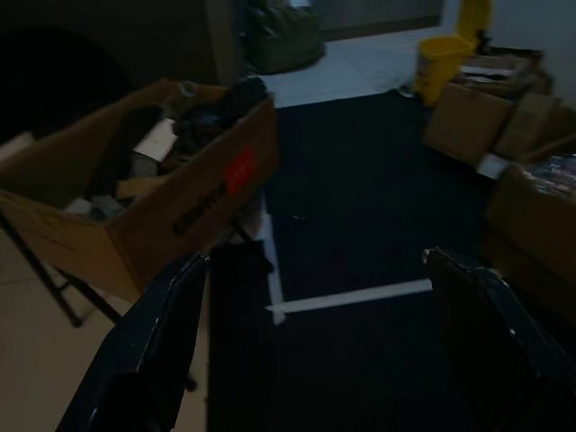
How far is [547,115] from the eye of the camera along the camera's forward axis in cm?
107.2

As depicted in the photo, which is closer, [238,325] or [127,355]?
[127,355]

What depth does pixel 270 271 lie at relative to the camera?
3.556 ft

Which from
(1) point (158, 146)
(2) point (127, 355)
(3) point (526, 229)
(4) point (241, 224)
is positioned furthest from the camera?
(4) point (241, 224)

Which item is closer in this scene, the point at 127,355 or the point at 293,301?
the point at 127,355

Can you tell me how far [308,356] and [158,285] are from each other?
0.85 m

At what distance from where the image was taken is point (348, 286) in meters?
1.01

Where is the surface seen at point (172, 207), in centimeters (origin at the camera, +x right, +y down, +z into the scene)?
(-17.8, -1.3, 54.8)

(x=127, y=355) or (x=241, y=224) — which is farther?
(x=241, y=224)

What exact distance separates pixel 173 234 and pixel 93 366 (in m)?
0.52

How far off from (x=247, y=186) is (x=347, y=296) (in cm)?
44.1

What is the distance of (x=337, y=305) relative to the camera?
971mm

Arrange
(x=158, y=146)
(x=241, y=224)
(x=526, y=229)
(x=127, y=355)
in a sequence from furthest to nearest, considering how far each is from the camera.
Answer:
(x=241, y=224) > (x=526, y=229) > (x=158, y=146) > (x=127, y=355)

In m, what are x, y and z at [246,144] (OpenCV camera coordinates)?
(-0.085, -0.133, 0.688)

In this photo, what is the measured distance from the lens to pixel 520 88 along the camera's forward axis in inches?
46.49

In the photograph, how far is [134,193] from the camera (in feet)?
2.05

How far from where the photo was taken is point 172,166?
65.2 centimetres

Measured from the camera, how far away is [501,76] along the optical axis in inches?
46.68

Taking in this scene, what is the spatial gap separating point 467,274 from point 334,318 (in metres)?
0.89

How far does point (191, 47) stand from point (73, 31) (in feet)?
0.87

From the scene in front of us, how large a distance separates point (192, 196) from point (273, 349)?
48.5 cm

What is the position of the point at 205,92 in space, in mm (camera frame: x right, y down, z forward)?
(-192, -277, 821)

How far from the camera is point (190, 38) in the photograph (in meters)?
0.88
